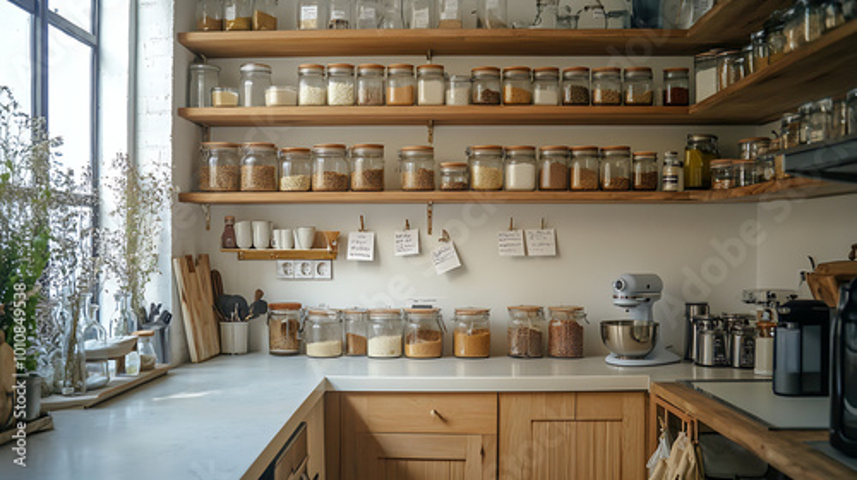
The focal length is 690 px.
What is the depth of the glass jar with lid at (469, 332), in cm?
290.8
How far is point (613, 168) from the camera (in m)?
2.87
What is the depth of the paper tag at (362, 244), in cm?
310.5
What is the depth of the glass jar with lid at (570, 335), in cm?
290.8
